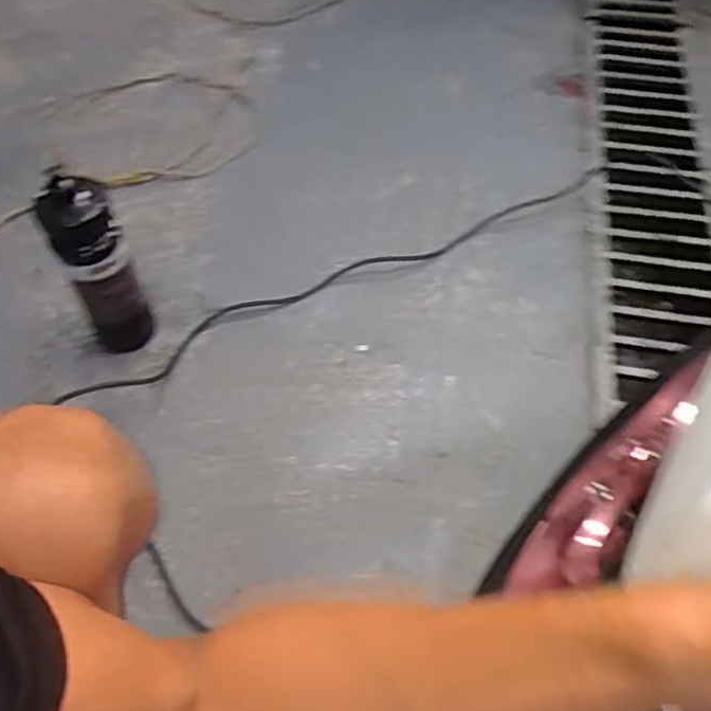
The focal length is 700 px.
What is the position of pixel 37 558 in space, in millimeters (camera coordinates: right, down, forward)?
(-142, 90, 314)

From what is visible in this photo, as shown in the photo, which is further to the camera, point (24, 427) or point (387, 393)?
point (387, 393)

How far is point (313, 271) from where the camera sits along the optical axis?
1.01 metres

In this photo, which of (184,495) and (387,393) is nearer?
(184,495)

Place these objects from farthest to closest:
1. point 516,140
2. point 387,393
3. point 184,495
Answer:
1. point 516,140
2. point 387,393
3. point 184,495

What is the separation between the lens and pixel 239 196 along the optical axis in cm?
107.2

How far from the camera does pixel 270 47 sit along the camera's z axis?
128.5cm

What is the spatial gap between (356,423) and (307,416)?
6.3 centimetres

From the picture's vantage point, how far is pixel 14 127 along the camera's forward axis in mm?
1103

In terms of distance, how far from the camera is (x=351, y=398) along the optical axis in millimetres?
898

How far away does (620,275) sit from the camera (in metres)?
1.02

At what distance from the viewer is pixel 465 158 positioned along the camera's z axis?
1.15 m

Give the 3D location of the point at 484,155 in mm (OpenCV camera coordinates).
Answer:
(211, -329, 1150)

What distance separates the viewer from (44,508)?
31.7 cm

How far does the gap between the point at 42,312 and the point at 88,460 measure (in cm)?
70.4

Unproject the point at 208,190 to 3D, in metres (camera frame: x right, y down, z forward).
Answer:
(-0.225, -0.253, 1.079)

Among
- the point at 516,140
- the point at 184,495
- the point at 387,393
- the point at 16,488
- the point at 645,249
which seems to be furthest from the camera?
the point at 516,140

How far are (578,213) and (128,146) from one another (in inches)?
29.20

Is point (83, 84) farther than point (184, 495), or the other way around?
point (83, 84)

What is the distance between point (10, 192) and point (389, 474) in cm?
70.5

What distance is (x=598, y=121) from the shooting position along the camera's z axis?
121.3 cm

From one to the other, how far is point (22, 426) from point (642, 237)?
950 mm

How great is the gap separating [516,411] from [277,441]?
11.71 inches
